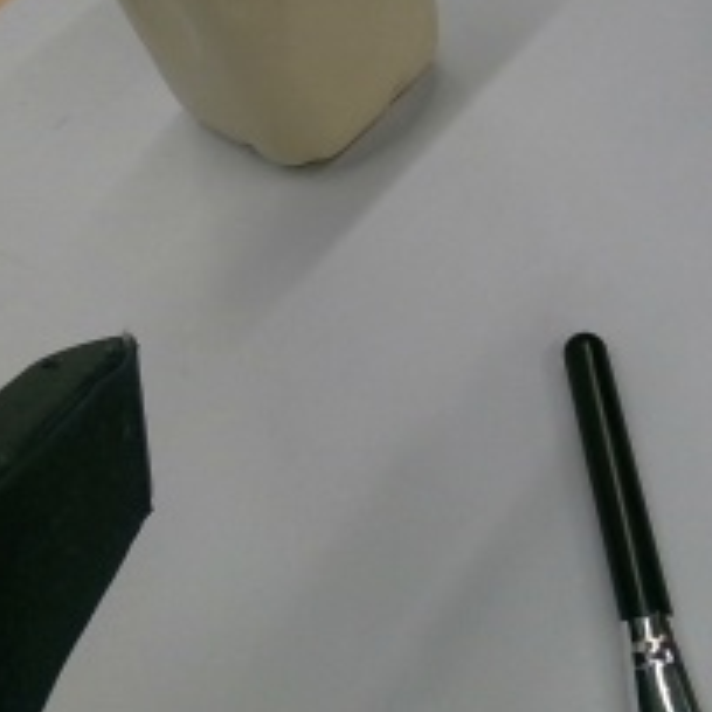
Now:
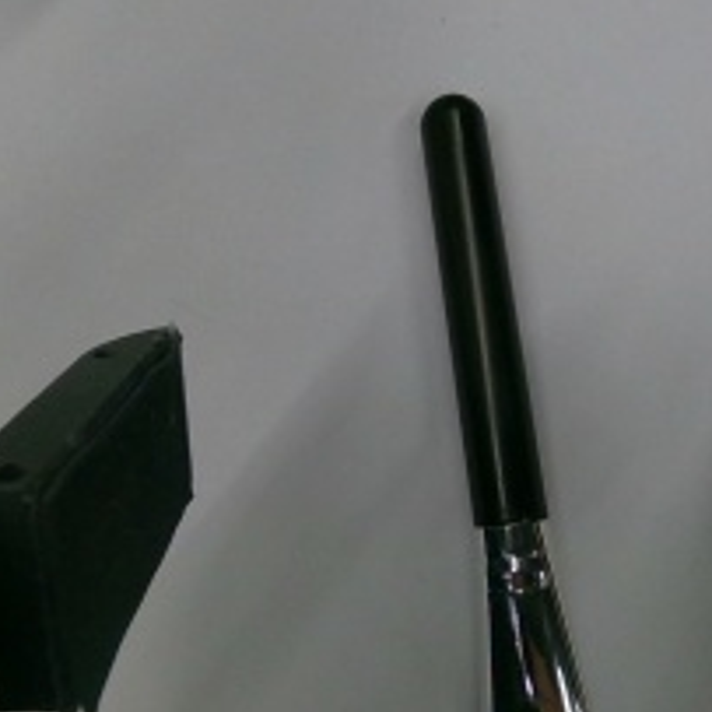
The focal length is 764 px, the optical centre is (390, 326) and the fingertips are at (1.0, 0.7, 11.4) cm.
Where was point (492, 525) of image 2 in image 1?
[633, 617]
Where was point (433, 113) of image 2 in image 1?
[571, 345]
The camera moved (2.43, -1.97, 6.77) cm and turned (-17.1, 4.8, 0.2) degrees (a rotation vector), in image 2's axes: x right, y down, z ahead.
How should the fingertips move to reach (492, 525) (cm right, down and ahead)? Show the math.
Same point in image 1: (633, 617)
Lens distortion: small
With the camera's turn undone = (633, 617) rotated by (17.1, -4.8, -0.2) degrees = (552, 372)
Parallax in y = 372 - 525 = -153 px
Pixels from centre = 372 - 326 = 46 px
Depth = (focal length × move down - pixels from centre × move ahead) / parallax = (764 × (-1.97) - 46 × 6.77) / (-153) = (-1505.08 - 311.42) / (-153) = -1816.5 / (-153) = 11.9 cm
Right of the camera = (x - centre x) × depth / focal length = (492 - 390) × 11.9 / 764 = 1.6 cm
Down from the camera = (y - centre y) × depth / focal length = (525 - 326) × 11.9 / 764 = 3.1 cm
Offset = (right, down, depth) - fingertips = (1.6, 3.1, 11.9) - (1.0, 0.7, 11.4) = (0.6, 2.4, 0.5) cm
Between the fingers? no
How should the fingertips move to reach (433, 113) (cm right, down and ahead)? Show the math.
Same point in image 1: (571, 345)
Lens distortion: small
With the camera's turn undone = (571, 345) rotated by (17.1, -4.8, -0.2) degrees = (509, 113)
Parallax in x = 509 - 433 = 76 px
Pixels from centre = 509 - 390 = 119 px
Depth = (focal length × move right - pixels from centre × move ahead) / parallax = (764 × 2.43 - 119 × 6.77) / 76 = (1856.52 - 805.63) / 76 = 1050.89 / 76 = 13.8 cm
Right of the camera = (x - centre x) × depth / focal length = (433 - 390) × 13.8 / 764 = 0.8 cm
Down from the camera = (y - centre y) × depth / focal length = (113 - 326) × 13.8 / 764 = -3.8 cm
Offset = (right, down, depth) - fingertips = (0.8, -3.8, 13.8) - (1.0, 0.7, 11.4) = (-0.2, -4.5, 2.4) cm
Between the fingers? no
